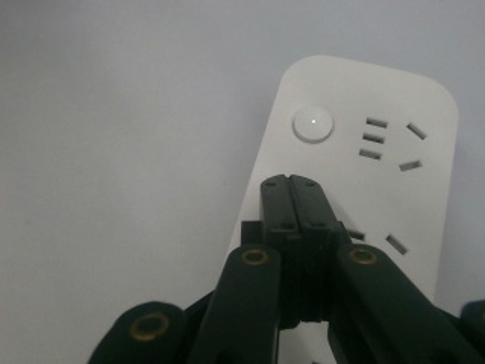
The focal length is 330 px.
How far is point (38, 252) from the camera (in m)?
0.146
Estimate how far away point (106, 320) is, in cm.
13.6
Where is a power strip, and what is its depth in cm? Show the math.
Location: (361, 129)
Endpoints: (260, 146), (447, 193)
Span in the image = √((447 − 260)² + (193 − 146)²) = 193 px
True span ≈ 6.6 cm
Depth = focal length × true span / span in the image = 330 × 6.6 / 193 = 11.3 cm
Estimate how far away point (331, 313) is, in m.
0.072
